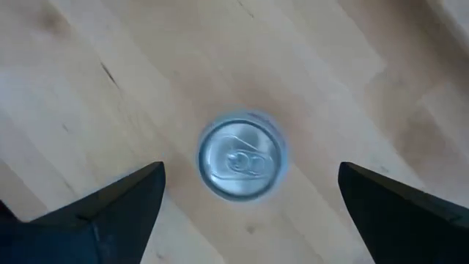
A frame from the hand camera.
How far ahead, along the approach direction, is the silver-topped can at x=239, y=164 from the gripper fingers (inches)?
5.7 inches.
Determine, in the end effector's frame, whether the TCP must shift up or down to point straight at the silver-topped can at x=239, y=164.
Down.
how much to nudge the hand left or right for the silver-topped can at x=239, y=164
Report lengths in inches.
Left 0.2 inches.
